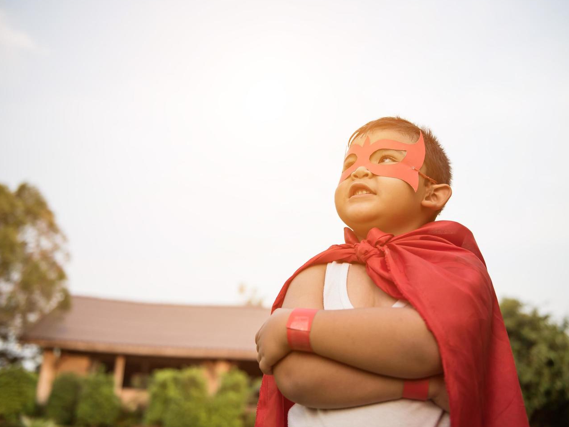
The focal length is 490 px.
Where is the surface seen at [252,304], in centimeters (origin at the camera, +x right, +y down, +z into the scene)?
(-262, 753, 4106)

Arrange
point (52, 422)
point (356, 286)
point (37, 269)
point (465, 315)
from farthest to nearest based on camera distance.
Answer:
point (37, 269) > point (52, 422) > point (356, 286) > point (465, 315)

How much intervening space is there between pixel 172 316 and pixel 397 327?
2515cm

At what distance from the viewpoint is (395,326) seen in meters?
1.43

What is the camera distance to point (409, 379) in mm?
1475

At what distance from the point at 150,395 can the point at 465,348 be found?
52.0ft

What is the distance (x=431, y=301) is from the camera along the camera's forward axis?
1.47m

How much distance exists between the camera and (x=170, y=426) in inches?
544

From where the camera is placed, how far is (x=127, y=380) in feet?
74.7

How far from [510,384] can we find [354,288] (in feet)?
1.96

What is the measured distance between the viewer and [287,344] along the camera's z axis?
1.53 metres

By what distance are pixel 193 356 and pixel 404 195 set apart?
18.5m

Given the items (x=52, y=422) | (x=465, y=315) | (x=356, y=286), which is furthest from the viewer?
(x=52, y=422)

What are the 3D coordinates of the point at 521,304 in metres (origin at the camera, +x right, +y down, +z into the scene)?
(4.81, 1.85, 9.90)

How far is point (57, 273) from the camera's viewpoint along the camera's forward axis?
826 inches

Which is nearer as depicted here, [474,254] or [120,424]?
[474,254]

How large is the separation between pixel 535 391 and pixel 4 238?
19143mm

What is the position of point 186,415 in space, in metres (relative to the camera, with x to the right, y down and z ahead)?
(-2.71, 5.57, 13.75)

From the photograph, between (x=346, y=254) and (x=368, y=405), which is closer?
(x=368, y=405)

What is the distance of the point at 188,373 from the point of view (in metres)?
15.1

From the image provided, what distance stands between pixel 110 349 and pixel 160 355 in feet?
6.57

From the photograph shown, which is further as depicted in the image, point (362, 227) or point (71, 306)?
point (71, 306)

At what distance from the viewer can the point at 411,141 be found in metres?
2.07
